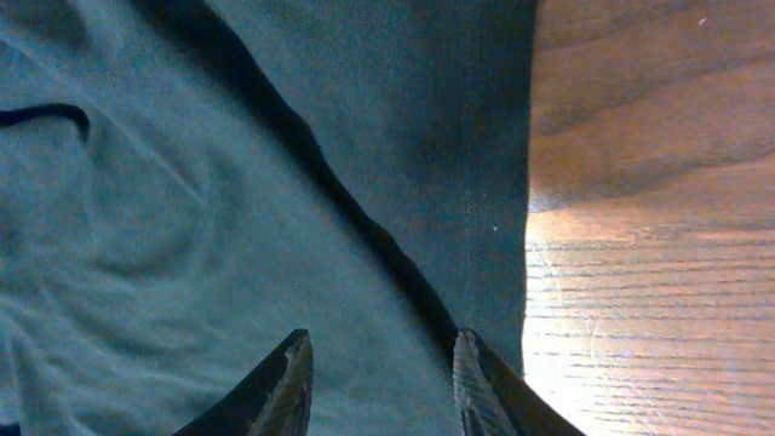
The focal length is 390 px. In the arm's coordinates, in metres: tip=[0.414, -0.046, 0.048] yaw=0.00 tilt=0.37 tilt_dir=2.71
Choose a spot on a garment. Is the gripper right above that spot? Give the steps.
Garment: at (264, 149)
Where the gripper would land: (437, 268)
Gap right in the image ≈ -0.073 m
Gap up in the image ≈ 0.042 m
Image right, in the arm's axes = (cos(yaw), sin(yaw)) = (cos(0.00), sin(0.00)) = (1.000, 0.000)
Image up, in the arm's axes = (-sin(yaw), cos(yaw)) = (0.000, 1.000)
Move = gap right * image right + gap up * image up = -0.073 * (1.000, 0.000) + 0.042 * (0.000, 1.000) = (-0.073, 0.042) m
New position = tip + move = (0.414, -0.046) + (-0.073, 0.042) = (0.341, -0.004) m
Length of the move = sqrt((-0.073)^2 + 0.042^2) = 0.084 m
Lined up (within 0.02 m)? 0.084 >= 0.02, so no
